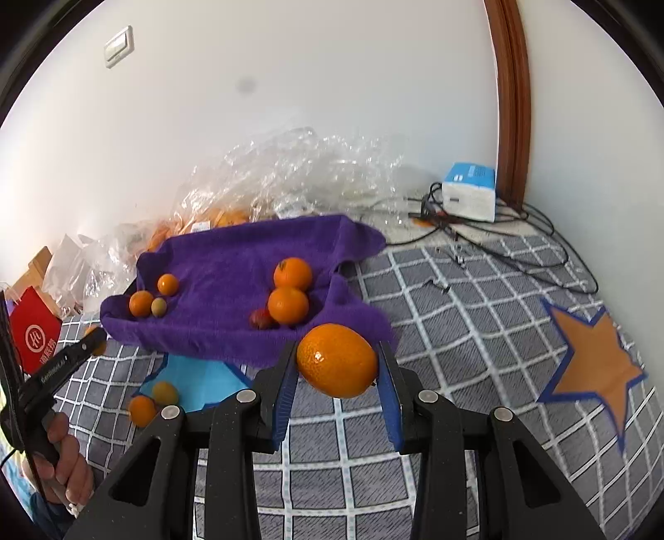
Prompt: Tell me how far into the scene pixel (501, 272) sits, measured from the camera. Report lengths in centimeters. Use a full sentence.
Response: From the lens, pixel (501, 272) is about 26.5 cm away.

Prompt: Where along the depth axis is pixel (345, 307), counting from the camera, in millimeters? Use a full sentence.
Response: Relative to the camera, pixel (345, 307) sits at a depth of 212 mm.

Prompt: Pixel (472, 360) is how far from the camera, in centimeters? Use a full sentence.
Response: The z-distance from the camera to pixel (472, 360) is 18.2 cm.

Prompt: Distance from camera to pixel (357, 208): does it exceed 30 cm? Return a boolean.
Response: true

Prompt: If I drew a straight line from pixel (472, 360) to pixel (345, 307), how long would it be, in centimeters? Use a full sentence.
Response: Taking depth into account, pixel (472, 360) and pixel (345, 307) are 11.6 cm apart.

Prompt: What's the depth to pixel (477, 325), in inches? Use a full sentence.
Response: Pixel (477, 325) has a depth from the camera of 8.3 in.

